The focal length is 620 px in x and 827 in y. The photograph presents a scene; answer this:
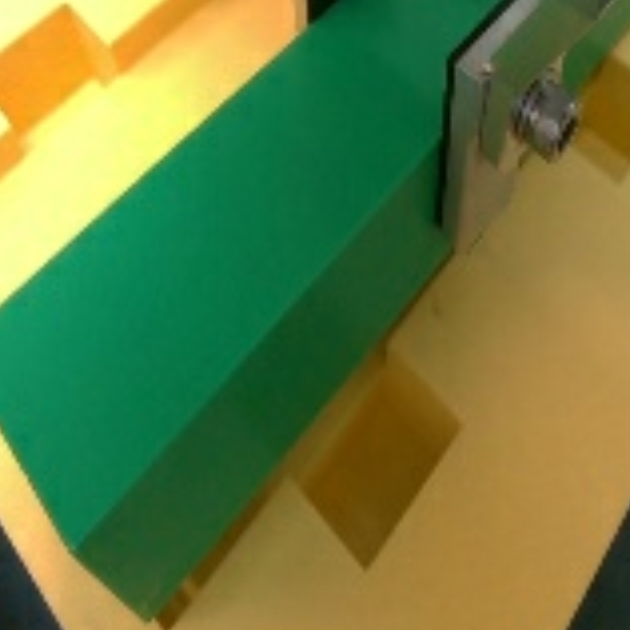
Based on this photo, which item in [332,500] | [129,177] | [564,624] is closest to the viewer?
[564,624]

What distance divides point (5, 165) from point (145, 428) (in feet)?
0.389

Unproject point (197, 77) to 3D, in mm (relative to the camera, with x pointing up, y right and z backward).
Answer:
(57, -37, -199)

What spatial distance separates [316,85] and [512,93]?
41mm

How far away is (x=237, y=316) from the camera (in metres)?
0.104

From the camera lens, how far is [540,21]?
3.94 inches

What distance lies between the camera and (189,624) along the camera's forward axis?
0.420 ft

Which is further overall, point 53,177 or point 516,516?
point 53,177

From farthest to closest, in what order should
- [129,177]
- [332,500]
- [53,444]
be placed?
[129,177] → [332,500] → [53,444]

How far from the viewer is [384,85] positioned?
0.403 feet

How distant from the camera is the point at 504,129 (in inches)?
4.18

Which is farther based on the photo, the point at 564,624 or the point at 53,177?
the point at 53,177

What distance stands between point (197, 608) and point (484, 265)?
8.9 cm

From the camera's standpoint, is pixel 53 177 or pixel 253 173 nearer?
pixel 253 173

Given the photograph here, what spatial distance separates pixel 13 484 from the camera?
0.141 m

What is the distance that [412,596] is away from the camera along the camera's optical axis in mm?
126

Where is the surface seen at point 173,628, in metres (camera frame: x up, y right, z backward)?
(-0.046, -0.028, -0.128)

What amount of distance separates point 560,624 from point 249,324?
0.077 metres

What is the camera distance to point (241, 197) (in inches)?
4.48

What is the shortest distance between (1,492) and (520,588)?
0.364ft

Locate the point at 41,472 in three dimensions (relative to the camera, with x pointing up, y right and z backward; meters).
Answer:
(-0.017, -0.040, -0.096)

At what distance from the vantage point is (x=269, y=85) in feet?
0.410
